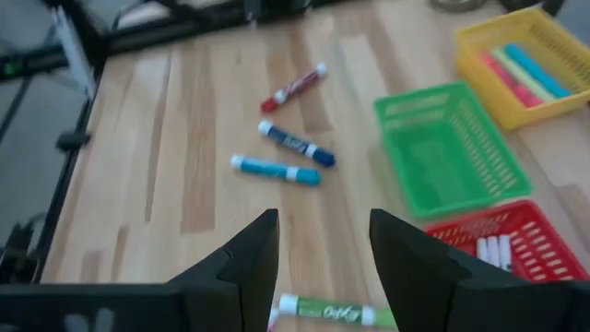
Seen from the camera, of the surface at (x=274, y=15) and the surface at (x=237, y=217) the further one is the surface at (x=274, y=15).
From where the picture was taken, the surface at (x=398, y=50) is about 46.6 centimetres away.
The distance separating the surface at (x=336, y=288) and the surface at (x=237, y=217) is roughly 14.3 centimetres.
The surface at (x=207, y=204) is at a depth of 38.2 centimetres.
